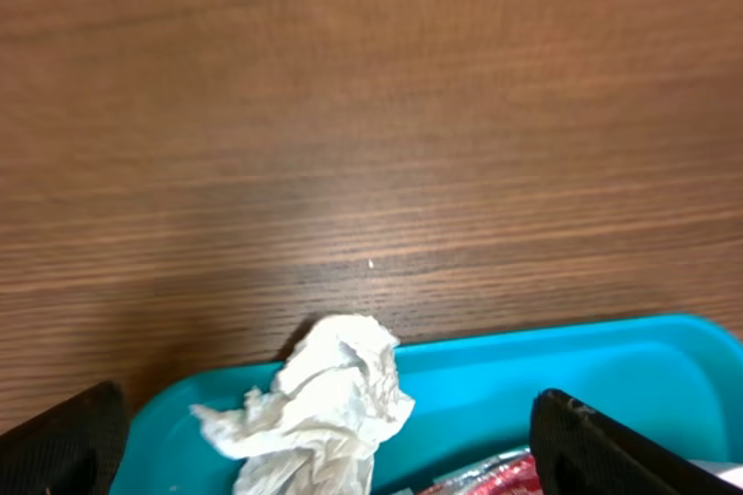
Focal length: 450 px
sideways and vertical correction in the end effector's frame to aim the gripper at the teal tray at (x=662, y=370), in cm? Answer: Move 16.5 cm right and 7.9 cm down.
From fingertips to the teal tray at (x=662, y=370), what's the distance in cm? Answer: I'd put it at 20.9 cm.
